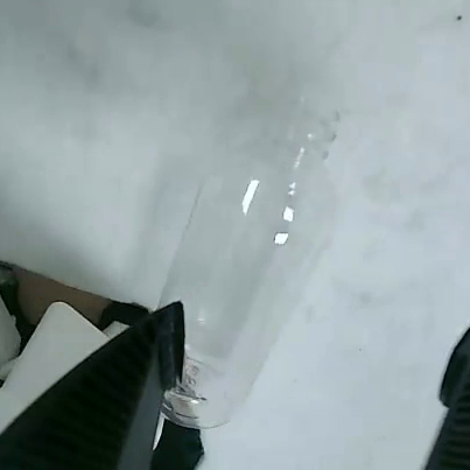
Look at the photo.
Question: What does the bottle seen at column 261, row 216 measure across, in inches? Roughly is fine.
Answer: 2 inches

Question: Estimate the camera's range to the bottle seen at column 261, row 216.
[A] 7 inches
[B] 20 inches
[C] 12 inches
[D] 4 inches
Answer: [A] 7 inches

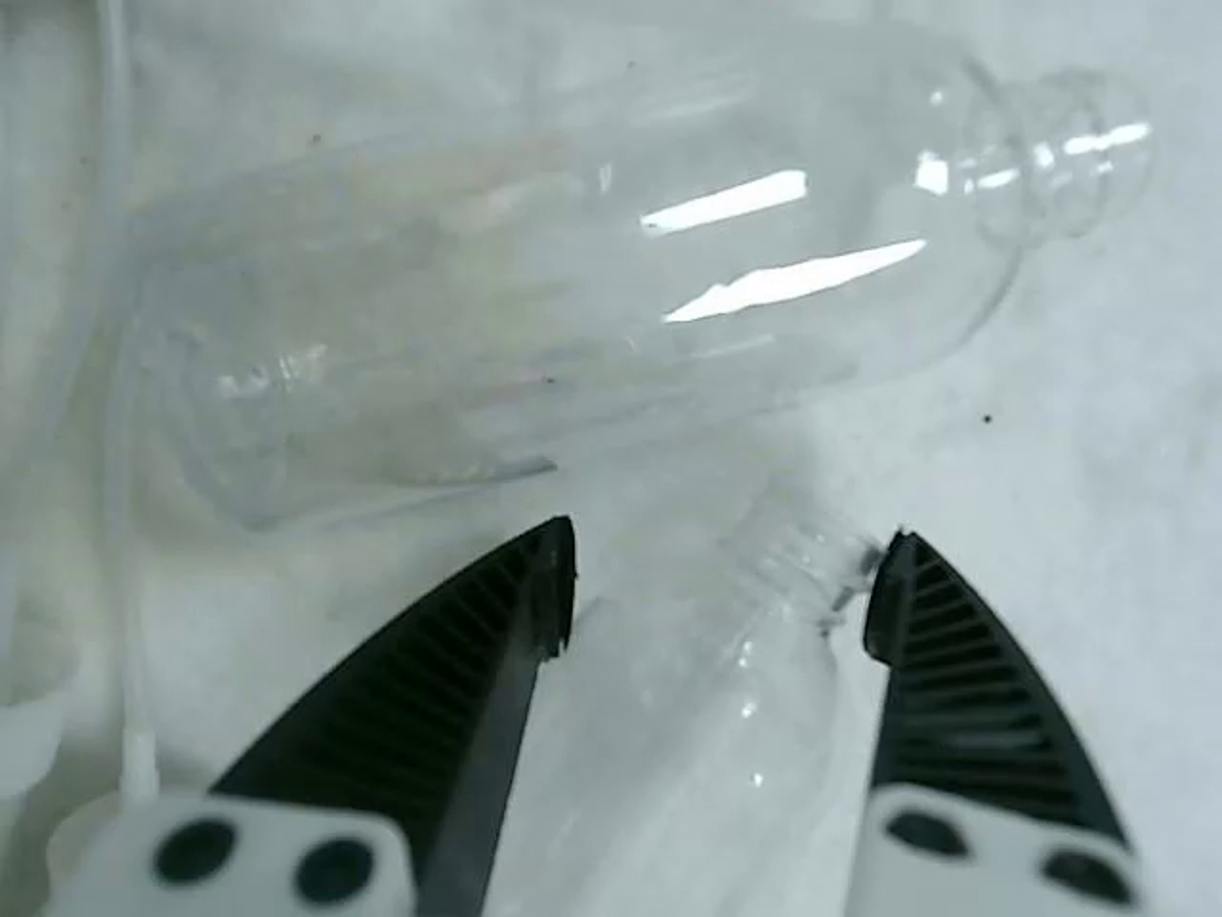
Question: Estimate the camera's range to the bottle seen at column 774, row 220.
[A] 11 inches
[B] 5 inches
[C] 3 inches
Answer: [B] 5 inches

